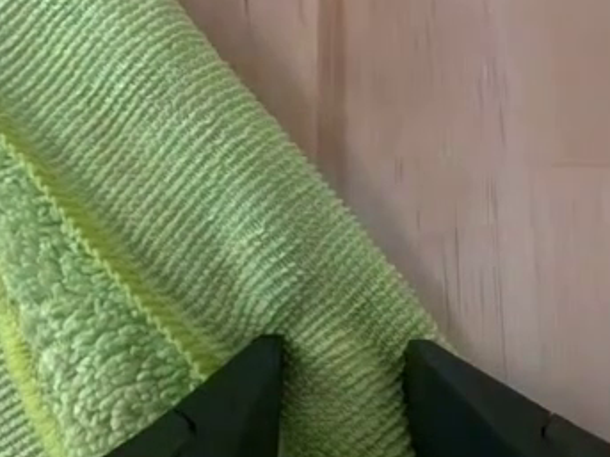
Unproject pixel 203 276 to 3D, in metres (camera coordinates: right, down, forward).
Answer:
(-0.018, 0.009, 0.103)

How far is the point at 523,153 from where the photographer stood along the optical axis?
10.5cm

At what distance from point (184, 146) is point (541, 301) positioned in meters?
0.069

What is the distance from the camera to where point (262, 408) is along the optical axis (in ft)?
0.257

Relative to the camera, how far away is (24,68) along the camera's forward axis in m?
0.113

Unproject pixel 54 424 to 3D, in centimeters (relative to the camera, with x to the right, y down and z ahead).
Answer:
(-4.5, 3.5, 10.0)

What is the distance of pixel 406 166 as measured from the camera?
0.105m

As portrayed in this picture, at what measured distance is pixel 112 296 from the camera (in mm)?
101

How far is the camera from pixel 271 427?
3.33 inches

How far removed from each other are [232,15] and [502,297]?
75mm

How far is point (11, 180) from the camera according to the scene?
107 millimetres

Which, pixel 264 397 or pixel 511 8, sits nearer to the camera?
pixel 264 397

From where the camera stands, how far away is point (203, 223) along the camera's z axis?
104 mm

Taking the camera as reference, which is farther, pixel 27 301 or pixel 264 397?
pixel 27 301

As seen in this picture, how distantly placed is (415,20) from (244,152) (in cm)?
4.1

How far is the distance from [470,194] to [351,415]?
0.044 meters

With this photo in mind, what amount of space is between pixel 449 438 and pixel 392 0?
79 mm

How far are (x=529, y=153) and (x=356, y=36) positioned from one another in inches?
1.52

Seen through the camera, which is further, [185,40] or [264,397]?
[185,40]

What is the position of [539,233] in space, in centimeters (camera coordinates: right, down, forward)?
(4.2, 0.1, 10.2)

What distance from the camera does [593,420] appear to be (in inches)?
3.79
